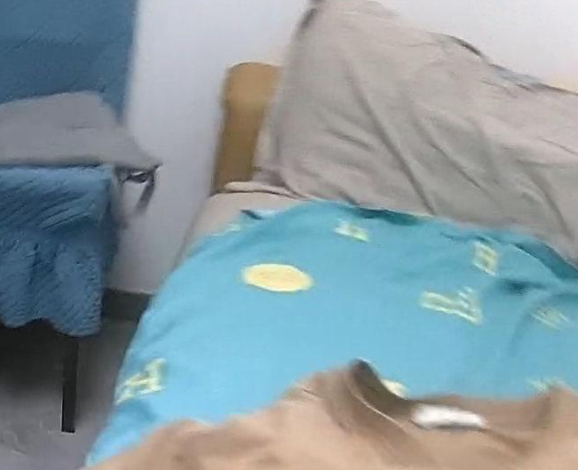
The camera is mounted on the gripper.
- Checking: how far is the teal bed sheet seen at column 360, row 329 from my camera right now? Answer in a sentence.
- I'd say 61.3 cm.
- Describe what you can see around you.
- I see a bed with a wooden headboard, a large greyish-beige pillow and a teal cover, with a brown garment lying at the near end. To the left is something draped in blue fabric with a grey item on top, standing on a dark leg. The wall behind is pale and the picture is a little blurry.
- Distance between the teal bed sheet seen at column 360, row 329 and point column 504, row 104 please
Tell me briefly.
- Best guess: 62.0 cm.
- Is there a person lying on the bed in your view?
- No, nobody is lying on the bed.
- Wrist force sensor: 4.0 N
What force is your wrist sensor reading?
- My wrist force sensor reads 4.0 N.
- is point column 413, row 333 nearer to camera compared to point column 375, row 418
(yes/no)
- No.
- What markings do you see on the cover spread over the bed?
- It has yellow markings, including a round spot and some shapes that look like letters or small figures.
